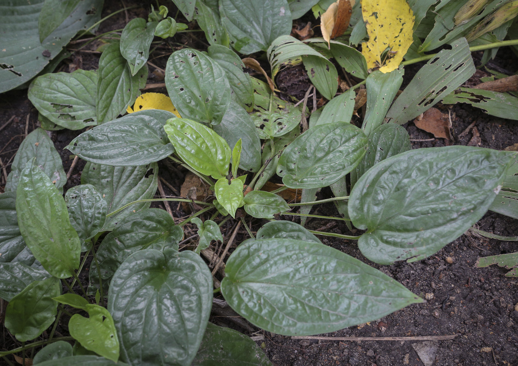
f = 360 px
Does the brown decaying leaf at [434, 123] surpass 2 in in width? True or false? false
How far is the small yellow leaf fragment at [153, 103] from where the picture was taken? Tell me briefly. Estimated at 13.9 in.
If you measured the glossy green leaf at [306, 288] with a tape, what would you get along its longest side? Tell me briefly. Estimated 5.0 in.
